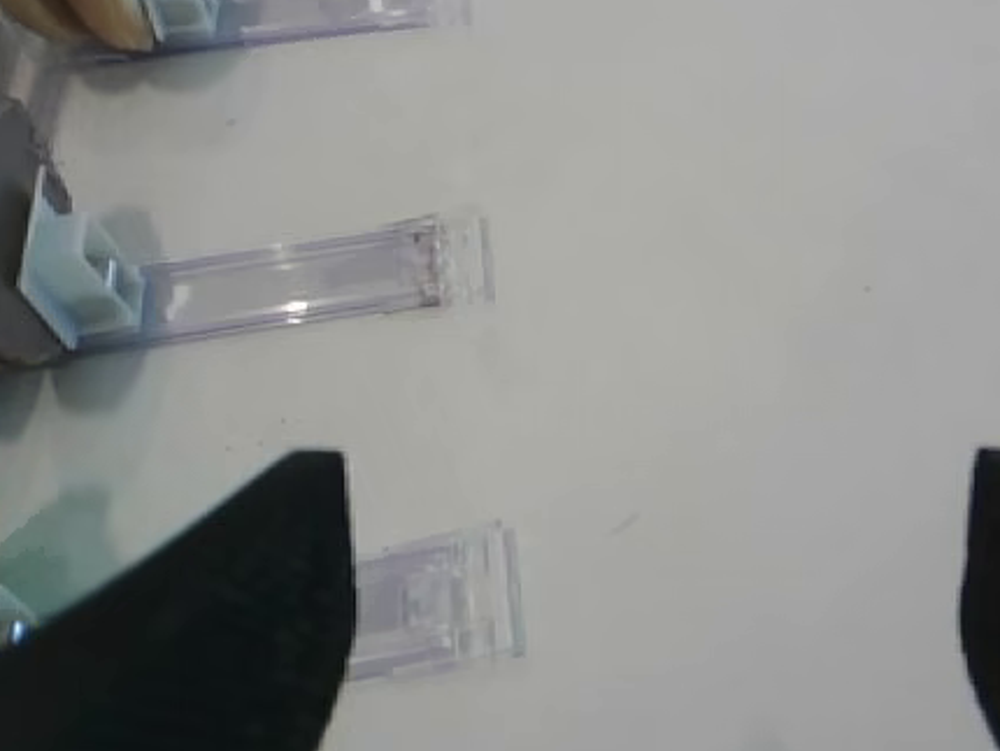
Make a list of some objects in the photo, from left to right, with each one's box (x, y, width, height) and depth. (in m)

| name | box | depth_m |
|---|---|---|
| clear plastic rail | [74, 214, 419, 142] | 0.403 |
| clear plastic rail | [349, 523, 177, 156] | 0.326 |

